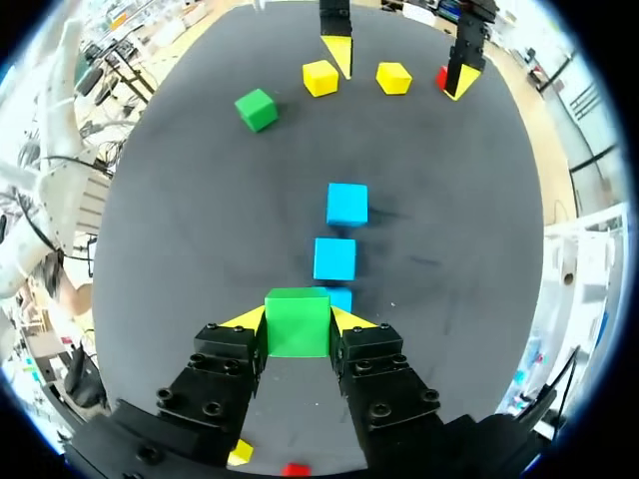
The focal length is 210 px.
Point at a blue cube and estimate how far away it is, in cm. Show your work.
Pixel: (346, 209)
Opposite edges: (347, 184), (347, 226)
Apparent size = 226 - 184 = 42 px
Real size: about 3.3 cm
Distance from the camera = focal length * real size / apparent size = 210 * 3.3 / 42 = 16.5 cm
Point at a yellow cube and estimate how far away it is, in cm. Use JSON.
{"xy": [393, 79], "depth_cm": 17.9}
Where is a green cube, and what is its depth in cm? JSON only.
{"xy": [256, 107], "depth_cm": 17.5}
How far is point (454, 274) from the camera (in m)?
0.172
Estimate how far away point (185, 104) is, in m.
0.219
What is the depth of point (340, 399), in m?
0.162
